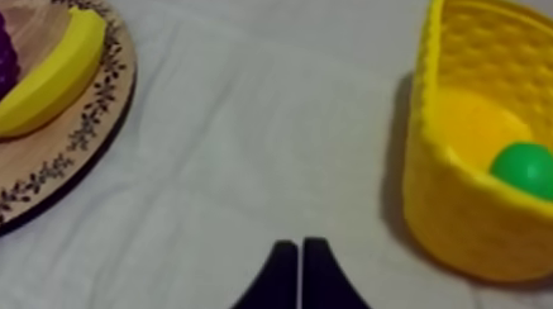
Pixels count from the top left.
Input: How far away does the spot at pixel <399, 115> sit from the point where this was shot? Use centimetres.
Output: 39.9
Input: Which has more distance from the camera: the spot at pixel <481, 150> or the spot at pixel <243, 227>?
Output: spot at pixel <481, 150>
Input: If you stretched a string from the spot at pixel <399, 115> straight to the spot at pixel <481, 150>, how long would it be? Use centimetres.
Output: 7.6
